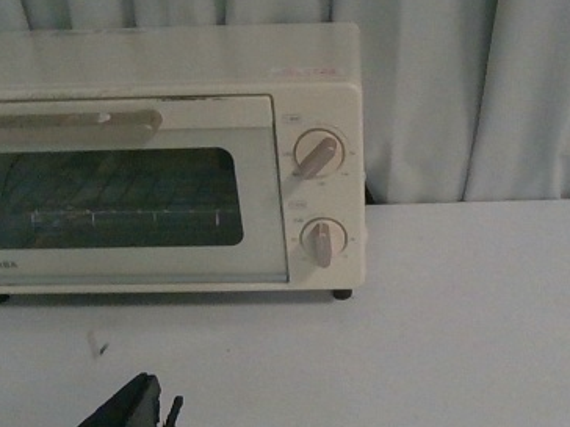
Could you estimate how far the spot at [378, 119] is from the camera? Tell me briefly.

Around 574 millimeters.

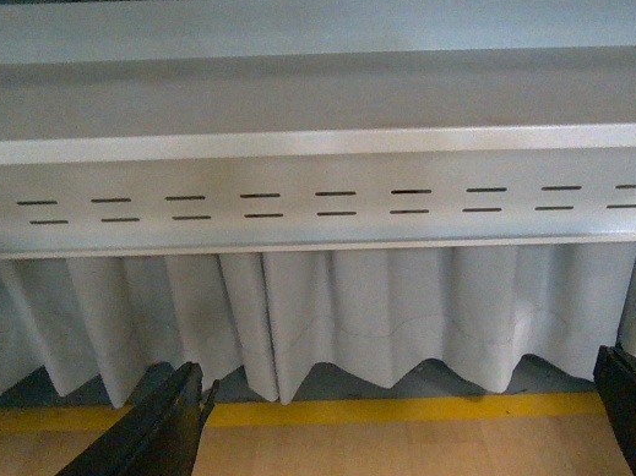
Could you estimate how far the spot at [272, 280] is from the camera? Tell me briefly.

Around 662 millimeters.

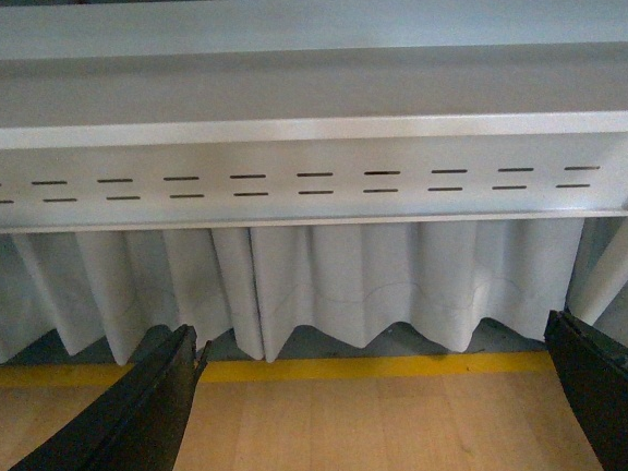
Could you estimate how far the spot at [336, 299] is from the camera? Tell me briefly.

Around 717 millimeters.

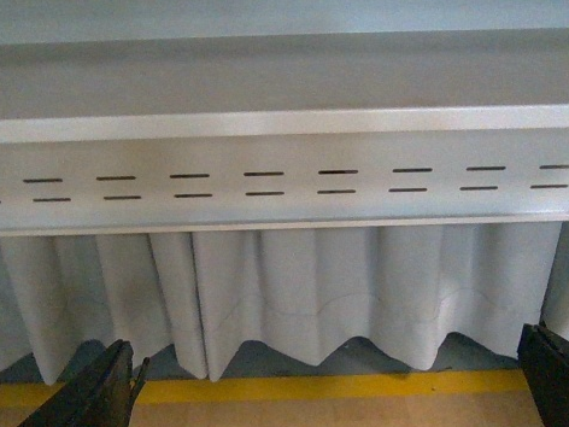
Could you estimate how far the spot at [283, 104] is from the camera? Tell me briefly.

Around 429 millimeters.

